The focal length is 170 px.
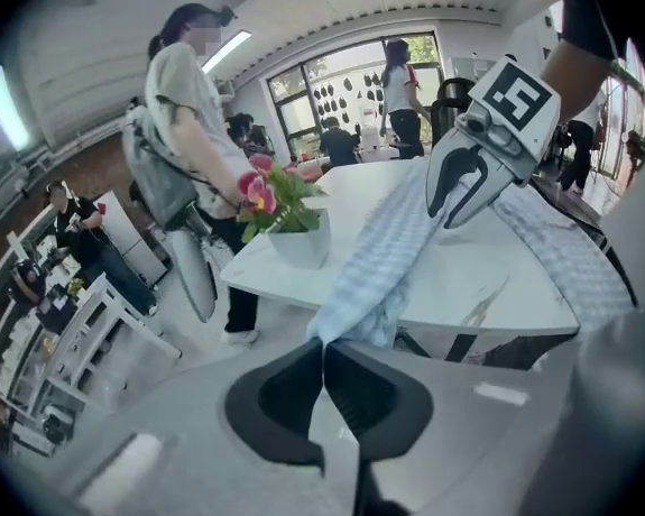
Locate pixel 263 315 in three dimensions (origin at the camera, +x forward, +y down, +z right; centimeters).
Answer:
(114.3, 41.7, -42.5)

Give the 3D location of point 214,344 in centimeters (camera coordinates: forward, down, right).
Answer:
(103.6, 64.1, -78.2)

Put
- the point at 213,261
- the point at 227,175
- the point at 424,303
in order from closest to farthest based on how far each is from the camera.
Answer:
the point at 424,303, the point at 227,175, the point at 213,261

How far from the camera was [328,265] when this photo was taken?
24.5 cm

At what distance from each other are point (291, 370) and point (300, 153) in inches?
180.92

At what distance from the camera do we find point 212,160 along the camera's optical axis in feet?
1.194

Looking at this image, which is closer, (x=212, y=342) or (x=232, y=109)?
(x=212, y=342)

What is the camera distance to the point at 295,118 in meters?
3.202

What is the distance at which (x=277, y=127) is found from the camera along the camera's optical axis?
128.06 inches

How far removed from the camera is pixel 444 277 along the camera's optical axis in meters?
0.176

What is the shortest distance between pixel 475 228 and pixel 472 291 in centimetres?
13.5

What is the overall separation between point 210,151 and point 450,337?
1.245 m

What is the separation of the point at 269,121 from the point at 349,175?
405.7 cm

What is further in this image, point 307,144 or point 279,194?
point 307,144

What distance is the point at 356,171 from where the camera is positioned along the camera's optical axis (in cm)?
60.7

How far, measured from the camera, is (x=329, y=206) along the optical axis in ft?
1.312

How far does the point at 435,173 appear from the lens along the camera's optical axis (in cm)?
17.6

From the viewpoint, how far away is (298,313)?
108.8cm

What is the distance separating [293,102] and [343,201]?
167.65 inches

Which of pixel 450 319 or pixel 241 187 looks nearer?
pixel 450 319

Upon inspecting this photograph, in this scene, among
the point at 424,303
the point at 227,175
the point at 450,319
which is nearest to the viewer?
the point at 450,319

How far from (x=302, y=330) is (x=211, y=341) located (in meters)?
0.739

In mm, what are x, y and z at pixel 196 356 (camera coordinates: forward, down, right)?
(985, 739, -929)
